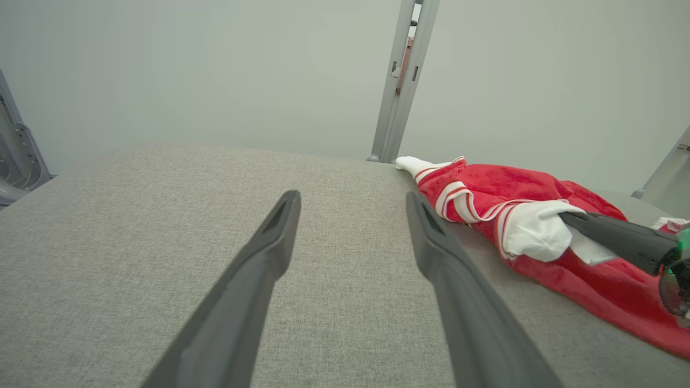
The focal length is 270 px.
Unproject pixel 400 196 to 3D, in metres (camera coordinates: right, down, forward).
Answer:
(0.077, 0.017, 0.357)

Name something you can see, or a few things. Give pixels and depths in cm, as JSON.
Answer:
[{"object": "garment", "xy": [517, 215], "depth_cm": 23.7}]

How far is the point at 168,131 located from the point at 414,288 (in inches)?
30.19

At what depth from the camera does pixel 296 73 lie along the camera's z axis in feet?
2.161

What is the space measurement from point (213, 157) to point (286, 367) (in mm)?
319

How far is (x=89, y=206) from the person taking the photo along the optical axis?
0.901 feet

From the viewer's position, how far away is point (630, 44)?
636mm

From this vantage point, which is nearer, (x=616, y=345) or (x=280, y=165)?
(x=616, y=345)

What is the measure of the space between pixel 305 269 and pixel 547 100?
2.691 ft

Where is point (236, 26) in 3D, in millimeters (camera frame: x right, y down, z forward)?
(-245, -364, 598)

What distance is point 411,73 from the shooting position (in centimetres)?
66.4

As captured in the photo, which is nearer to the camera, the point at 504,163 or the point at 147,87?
the point at 147,87

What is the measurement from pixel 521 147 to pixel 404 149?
0.355m

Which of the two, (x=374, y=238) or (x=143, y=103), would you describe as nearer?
(x=374, y=238)

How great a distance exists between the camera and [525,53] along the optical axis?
0.644 metres

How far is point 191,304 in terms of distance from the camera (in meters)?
0.197

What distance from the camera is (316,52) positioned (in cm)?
63.7

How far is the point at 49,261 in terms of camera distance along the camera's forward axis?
21.2cm
